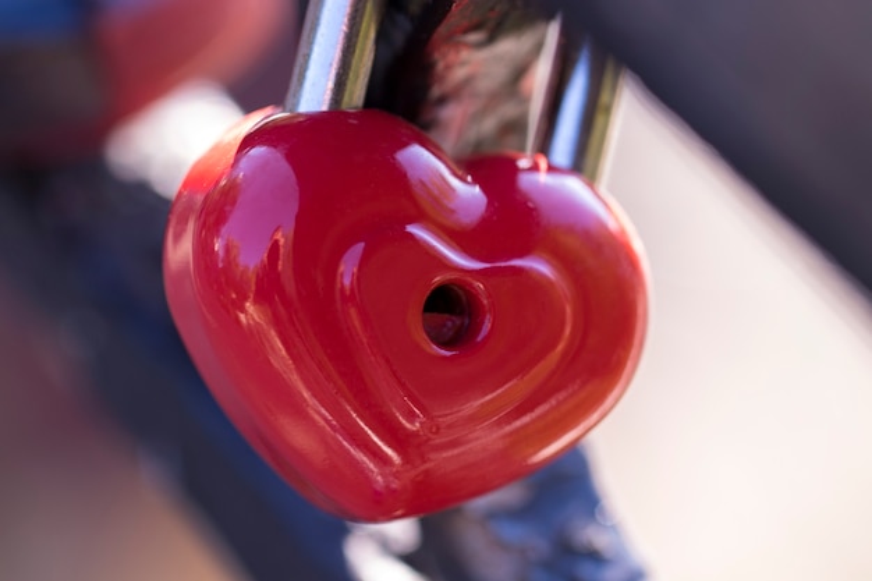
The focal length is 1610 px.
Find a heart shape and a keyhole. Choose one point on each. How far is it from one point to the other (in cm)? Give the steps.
Heart shape: at (399, 307), depth ≈ 12.3 cm
Keyhole: at (447, 315), depth ≈ 13.0 cm
Gap in the image plane ≈ 0.4 cm
Depth gap = 13.0 - 12.3 = 0.7 cm
Straight-line distance = sqrt(gap in the image plane^2 + depth gap^2) = sqrt(0.4^2 + 0.7^2) = 0.8 cm
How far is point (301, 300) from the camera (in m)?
0.120
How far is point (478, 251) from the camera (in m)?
0.127
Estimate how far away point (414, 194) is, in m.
0.124
